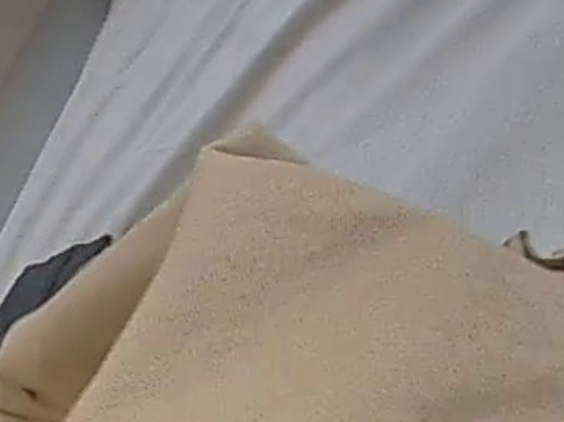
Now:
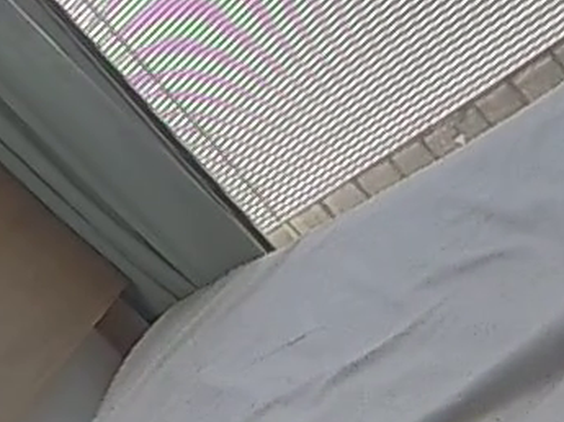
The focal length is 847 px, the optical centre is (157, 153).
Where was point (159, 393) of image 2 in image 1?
out of view
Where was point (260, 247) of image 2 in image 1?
out of view
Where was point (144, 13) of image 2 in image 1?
out of view
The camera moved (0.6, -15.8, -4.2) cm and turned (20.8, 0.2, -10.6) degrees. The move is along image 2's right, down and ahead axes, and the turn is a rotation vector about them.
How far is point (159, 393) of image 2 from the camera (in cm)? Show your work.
Match in image 1: out of view, so can't triangulate
Depth ~ 122.0 cm
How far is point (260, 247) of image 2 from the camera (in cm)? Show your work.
Match in image 1: out of view, so can't triangulate
Depth ~ 147.4 cm
